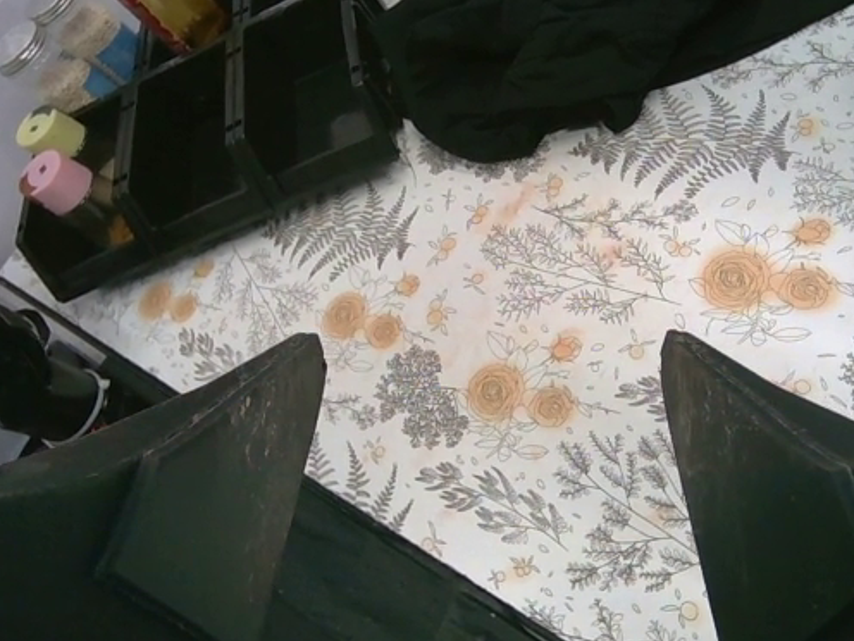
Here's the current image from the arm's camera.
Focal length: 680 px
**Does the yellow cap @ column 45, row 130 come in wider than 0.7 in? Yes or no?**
yes

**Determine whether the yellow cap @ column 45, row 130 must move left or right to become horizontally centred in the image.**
right

